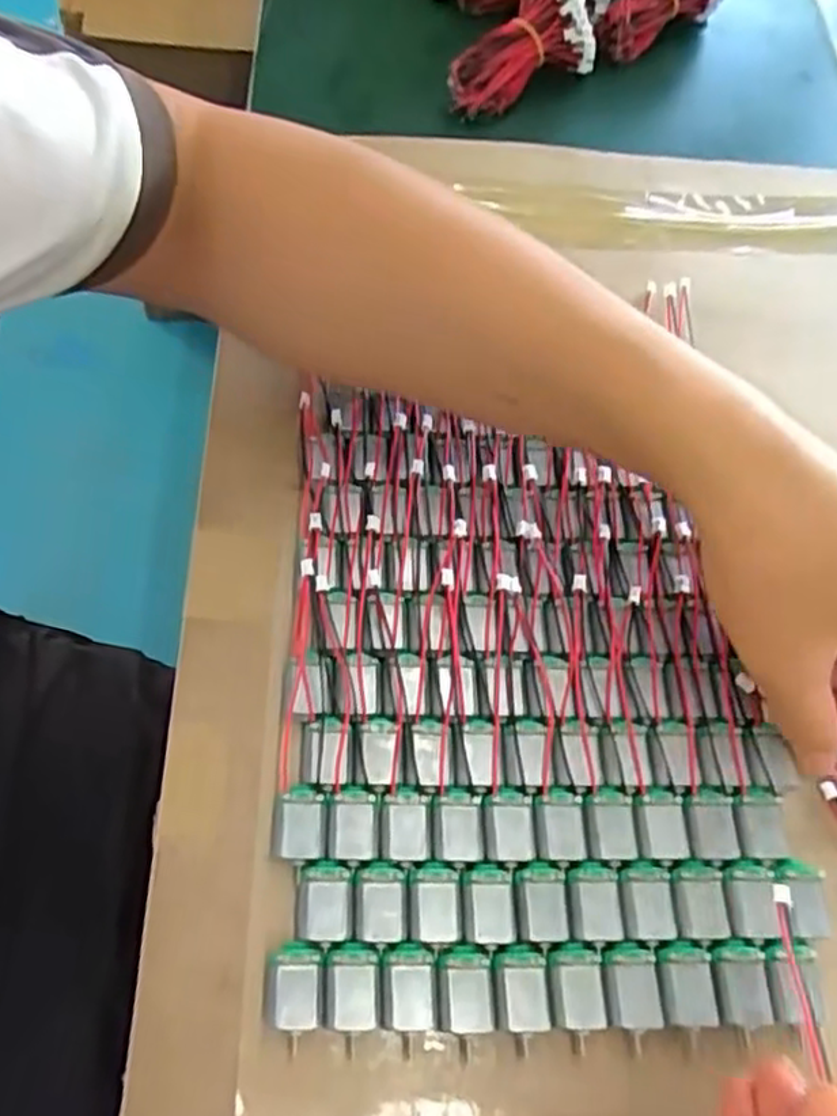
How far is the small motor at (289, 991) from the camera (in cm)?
29.1
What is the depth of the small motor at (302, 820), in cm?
31.8
